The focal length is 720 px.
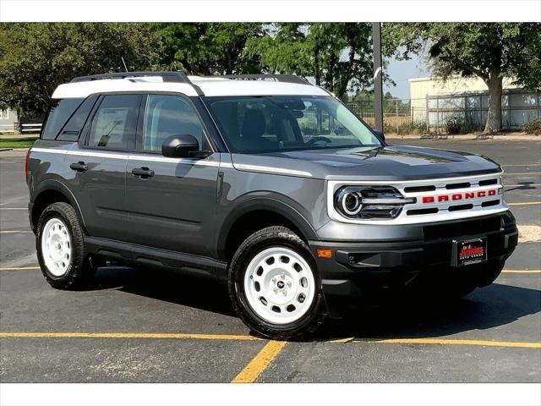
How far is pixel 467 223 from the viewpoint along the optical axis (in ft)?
17.1

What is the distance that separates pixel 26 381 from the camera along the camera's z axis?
15.3 feet

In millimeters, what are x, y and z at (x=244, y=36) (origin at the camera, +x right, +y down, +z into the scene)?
(-1637, -10545, 45688)

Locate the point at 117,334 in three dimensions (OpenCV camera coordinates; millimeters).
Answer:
(-1227, 1051, 5754)

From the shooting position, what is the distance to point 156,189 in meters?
6.11

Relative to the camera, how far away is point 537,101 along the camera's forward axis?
3834 cm

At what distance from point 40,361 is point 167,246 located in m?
1.47

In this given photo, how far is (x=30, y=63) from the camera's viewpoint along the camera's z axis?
114 ft

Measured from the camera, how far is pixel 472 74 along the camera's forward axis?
39.1 meters

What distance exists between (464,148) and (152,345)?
25.7m

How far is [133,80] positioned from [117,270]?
263 centimetres

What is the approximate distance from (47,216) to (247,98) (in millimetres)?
2666

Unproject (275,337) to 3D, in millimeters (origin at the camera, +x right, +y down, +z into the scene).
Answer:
(35, 996, 5352)

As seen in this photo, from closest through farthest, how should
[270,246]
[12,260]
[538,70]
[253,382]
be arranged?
[253,382] → [270,246] → [12,260] → [538,70]

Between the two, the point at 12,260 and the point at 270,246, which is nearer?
the point at 270,246

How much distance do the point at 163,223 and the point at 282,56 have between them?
104 ft

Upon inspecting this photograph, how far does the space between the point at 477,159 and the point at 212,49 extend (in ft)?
129

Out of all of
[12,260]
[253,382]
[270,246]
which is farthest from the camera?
[12,260]

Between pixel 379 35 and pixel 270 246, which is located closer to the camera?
pixel 270 246

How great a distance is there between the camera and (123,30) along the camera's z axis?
3672 centimetres

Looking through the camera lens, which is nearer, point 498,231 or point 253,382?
point 253,382

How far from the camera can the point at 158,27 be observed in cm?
4294

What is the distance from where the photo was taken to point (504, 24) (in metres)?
33.2
